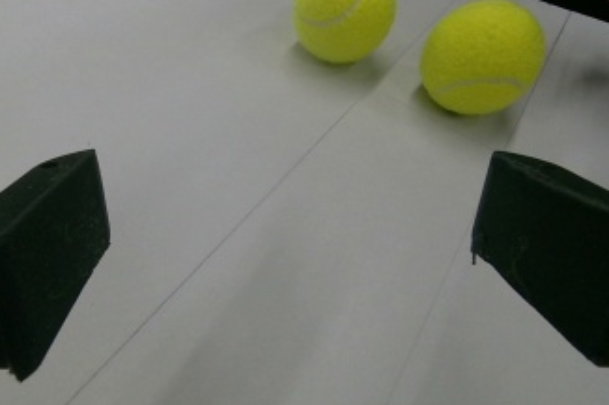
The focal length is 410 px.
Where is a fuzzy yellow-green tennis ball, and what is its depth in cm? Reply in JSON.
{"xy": [484, 55], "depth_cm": 21.8}
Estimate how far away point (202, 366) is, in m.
0.151
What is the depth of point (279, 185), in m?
0.210
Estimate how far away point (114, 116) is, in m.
0.228
